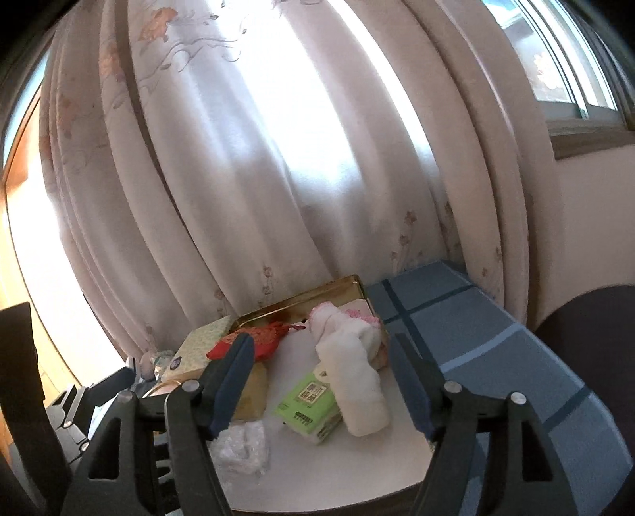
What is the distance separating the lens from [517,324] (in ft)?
0.60

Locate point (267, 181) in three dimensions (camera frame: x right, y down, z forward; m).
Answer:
(-0.072, -0.127, 0.322)

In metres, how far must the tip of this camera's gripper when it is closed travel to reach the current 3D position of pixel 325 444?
0.11

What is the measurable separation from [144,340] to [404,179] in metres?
0.60

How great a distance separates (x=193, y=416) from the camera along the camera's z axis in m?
0.06

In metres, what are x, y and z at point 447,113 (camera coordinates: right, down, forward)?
(0.137, -0.170, 0.194)

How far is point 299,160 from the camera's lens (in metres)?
0.33

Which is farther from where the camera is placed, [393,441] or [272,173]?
[272,173]

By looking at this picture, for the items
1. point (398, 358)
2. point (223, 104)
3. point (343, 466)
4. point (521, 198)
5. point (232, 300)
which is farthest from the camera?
point (232, 300)

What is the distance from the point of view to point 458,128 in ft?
0.64

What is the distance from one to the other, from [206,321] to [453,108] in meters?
0.50

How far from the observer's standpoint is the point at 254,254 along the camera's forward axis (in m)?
0.37

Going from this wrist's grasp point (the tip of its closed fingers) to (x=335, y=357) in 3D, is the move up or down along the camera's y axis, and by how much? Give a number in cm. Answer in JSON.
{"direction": "down", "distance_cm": 2.6}

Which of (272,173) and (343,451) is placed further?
(272,173)

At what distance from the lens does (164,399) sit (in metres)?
0.07

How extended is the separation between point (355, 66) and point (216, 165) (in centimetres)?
24.5

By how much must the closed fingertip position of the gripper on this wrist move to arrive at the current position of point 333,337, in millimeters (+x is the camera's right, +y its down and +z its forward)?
(10, 14, 56)

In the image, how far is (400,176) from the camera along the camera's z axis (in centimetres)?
31.7

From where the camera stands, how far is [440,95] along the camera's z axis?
0.612 ft

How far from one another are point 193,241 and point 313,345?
25.6 cm

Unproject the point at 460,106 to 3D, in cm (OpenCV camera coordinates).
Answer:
(14.9, -17.4, 18.0)

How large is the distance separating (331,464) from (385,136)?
1.223 feet

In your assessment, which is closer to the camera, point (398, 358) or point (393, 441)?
point (398, 358)

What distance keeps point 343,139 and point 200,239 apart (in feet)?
0.88

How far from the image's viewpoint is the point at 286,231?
0.35 m

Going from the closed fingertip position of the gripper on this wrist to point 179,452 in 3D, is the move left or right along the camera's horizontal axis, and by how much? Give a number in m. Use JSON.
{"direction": "left", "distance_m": 0.037}

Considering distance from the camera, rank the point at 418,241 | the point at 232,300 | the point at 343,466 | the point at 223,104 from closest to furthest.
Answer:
1. the point at 343,466
2. the point at 223,104
3. the point at 418,241
4. the point at 232,300
